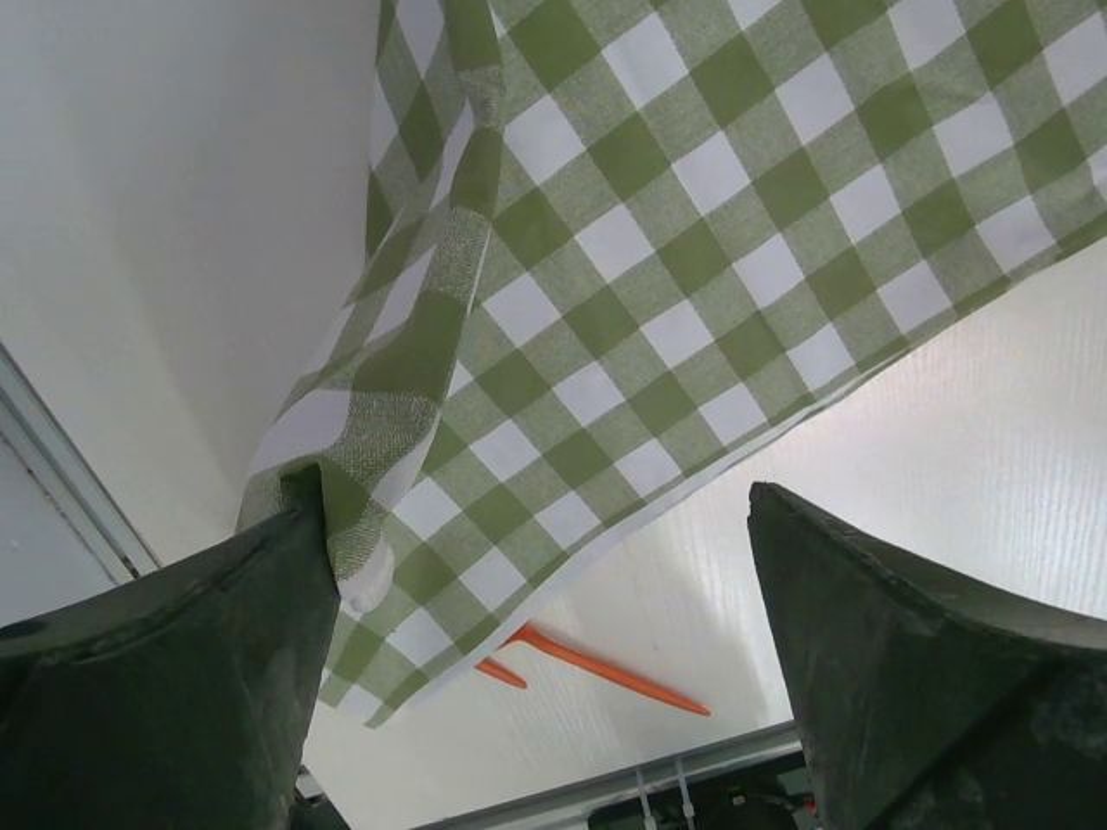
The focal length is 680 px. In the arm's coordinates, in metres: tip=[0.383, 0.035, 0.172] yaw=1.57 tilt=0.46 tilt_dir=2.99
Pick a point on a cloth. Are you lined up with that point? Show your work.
Cloth: at (663, 223)
Where the gripper would land: (525, 312)
Gap right in the picture ≈ 0.059 m
Gap up in the picture ≈ 0.036 m
Picture right, in the arm's axes = (cos(yaw), sin(yaw)) = (cos(1.57), sin(1.57)) = (0.001, 1.000)
Picture up, in the arm's axes = (-sin(yaw), cos(yaw)) = (-1.000, 0.001)
Move = gap right × picture right + gap up × picture up = 0.059 × (0.001, 1.000) + 0.036 × (-1.000, 0.001) = (-0.036, 0.059) m
Target = tip + move = (0.383, 0.035) + (-0.036, 0.059) = (0.347, 0.094) m
Distance to move = √((-0.036)² + 0.059²) = 0.069 m
Lined up (within 0.02 m)? 0.069 ≥ 0.02, so no
